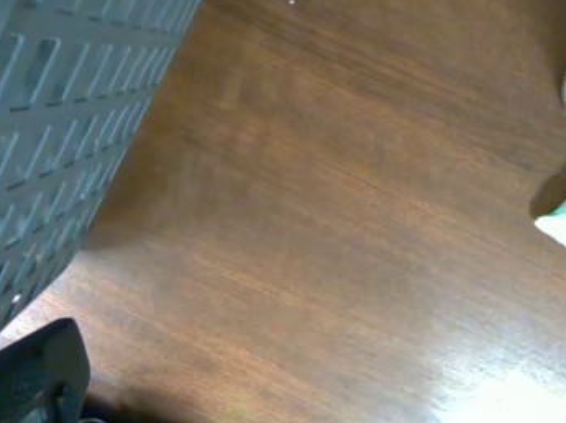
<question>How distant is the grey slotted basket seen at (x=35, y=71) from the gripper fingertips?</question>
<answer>About 15.2 cm.</answer>
